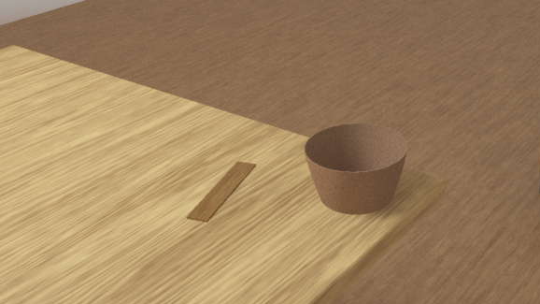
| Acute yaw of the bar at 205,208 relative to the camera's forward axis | 27° |
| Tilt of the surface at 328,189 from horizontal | 76° |
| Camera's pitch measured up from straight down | 62° |
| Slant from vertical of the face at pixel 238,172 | 90° |
